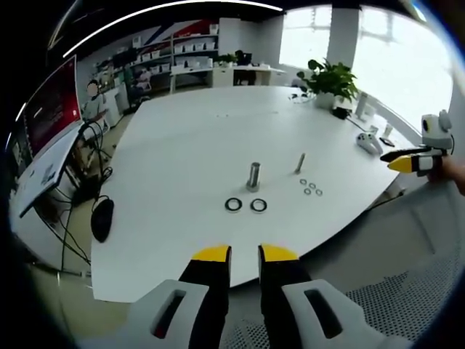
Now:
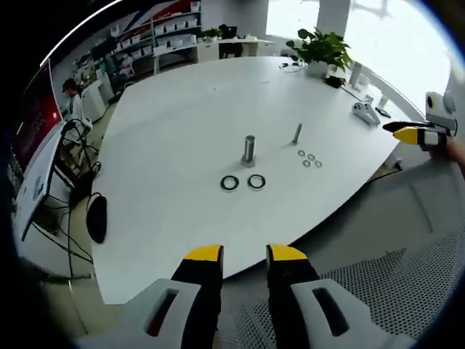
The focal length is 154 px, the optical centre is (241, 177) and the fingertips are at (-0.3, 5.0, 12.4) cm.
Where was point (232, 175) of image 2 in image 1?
[236, 198]
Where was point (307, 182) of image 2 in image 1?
[307, 209]
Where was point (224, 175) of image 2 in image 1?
[229, 197]
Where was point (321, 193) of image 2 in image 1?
[320, 219]
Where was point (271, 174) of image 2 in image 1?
[273, 200]
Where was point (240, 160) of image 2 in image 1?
[244, 184]
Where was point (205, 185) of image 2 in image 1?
[210, 204]
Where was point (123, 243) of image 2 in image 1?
[124, 247]
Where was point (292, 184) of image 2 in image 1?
[292, 210]
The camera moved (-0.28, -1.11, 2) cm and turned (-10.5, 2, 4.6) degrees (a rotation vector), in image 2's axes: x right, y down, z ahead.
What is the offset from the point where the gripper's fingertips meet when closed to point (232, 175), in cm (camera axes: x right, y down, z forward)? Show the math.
Same point in image 1: (236, 198)
Lens distortion: small
With the camera's turn undone = (236, 198) rotated by (10.5, -2, -4.6) degrees = (231, 170)
Parallax in y = 170 - 175 = -5 px, too small to triangulate
Estimated depth ~ 31.1 cm
Right of the camera = (x - centre x) * depth / focal length = (232 - 241) * 31.1 / 154 = -1.8 cm
Down from the camera = (y - centre y) * depth / focal length = (175 - 177) * 31.1 / 154 = -0.4 cm
From the fingertips = (right, down, depth) - fingertips = (-1.8, -0.4, 31.1) - (-0.3, 5.0, 12.4) = (-1.5, -5.4, 18.7) cm
If I closed now, would that point be between the fingertips? no
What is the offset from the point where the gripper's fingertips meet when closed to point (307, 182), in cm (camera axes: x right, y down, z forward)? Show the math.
Same point in image 1: (307, 209)
Lens distortion: small
With the camera's turn undone = (307, 209) rotated by (10.5, -2, -4.6) degrees = (301, 175)
Parallax in y = 175 - 182 = -7 px, too small to triangulate
Estimated depth ~ 30.4 cm
Right of the camera ~ 13.9 cm
Down from the camera ~ 1.2 cm
From the fingertips = (right, down, depth) - fingertips = (13.9, 1.2, 30.4) - (-0.3, 5.0, 12.4) = (14.2, -3.8, 18.0) cm
If I closed now, would that point be between the fingertips? no
